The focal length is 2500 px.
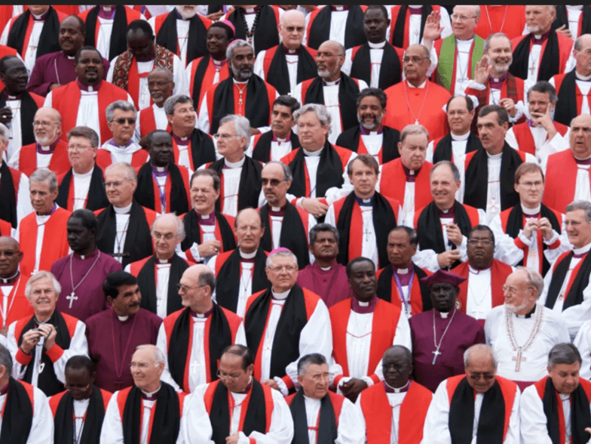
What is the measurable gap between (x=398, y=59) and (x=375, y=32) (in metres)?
0.43

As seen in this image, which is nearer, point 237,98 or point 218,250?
point 218,250

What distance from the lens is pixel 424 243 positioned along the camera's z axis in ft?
67.1

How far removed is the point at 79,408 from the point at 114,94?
6593 millimetres

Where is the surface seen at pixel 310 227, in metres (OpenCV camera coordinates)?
(0.12, 0.05, 20.75)

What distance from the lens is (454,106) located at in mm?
21975

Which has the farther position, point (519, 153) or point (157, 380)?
point (519, 153)

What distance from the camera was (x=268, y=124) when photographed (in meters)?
24.1

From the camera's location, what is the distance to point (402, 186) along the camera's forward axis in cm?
2165

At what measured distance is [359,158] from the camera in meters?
20.6

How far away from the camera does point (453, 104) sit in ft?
72.3

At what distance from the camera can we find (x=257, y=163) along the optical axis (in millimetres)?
21940

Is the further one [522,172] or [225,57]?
[225,57]

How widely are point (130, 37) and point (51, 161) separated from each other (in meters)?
2.10

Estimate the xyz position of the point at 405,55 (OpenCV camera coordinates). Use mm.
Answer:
(1037, -1572, 23618)

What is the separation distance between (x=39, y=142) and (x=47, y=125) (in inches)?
10.5

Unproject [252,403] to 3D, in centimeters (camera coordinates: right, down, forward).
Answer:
(-31, 129, 1778)

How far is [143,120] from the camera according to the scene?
77.9 feet

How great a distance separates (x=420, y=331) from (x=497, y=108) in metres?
3.42

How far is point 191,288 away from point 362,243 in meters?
2.40

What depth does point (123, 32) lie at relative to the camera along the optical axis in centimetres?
2584
